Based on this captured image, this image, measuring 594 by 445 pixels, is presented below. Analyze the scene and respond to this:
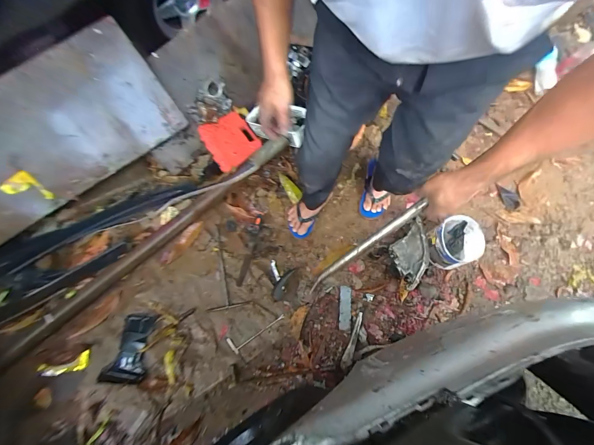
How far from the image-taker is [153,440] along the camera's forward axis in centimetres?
94.1

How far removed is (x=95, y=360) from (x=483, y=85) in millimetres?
1381

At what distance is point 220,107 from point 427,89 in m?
0.99

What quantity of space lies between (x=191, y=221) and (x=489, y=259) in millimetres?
1165

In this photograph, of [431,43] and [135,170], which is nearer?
[431,43]

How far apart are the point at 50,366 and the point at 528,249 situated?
1.86 meters

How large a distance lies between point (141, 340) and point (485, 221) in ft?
4.62

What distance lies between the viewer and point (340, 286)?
1084mm

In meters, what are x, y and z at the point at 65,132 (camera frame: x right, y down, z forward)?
(-0.865, -0.334, 1.077)

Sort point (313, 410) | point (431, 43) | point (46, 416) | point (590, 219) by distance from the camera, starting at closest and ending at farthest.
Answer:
1. point (431, 43)
2. point (313, 410)
3. point (46, 416)
4. point (590, 219)

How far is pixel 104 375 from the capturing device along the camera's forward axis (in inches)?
39.27

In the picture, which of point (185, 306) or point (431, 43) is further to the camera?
point (185, 306)

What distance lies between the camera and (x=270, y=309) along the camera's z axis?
1.06m

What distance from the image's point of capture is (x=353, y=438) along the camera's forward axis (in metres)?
0.35

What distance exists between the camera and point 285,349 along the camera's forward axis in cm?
101.6

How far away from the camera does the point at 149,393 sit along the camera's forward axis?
0.98m

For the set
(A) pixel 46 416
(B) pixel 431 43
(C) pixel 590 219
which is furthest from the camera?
(C) pixel 590 219

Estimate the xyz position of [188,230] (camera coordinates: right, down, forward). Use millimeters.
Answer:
(-415, 31, 1103)

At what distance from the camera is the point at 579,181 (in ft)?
4.30

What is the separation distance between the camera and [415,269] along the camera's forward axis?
40.08 inches

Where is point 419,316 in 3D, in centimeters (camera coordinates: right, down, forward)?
(44.0, 34.0, 104.1)

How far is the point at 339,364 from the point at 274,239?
0.50 m
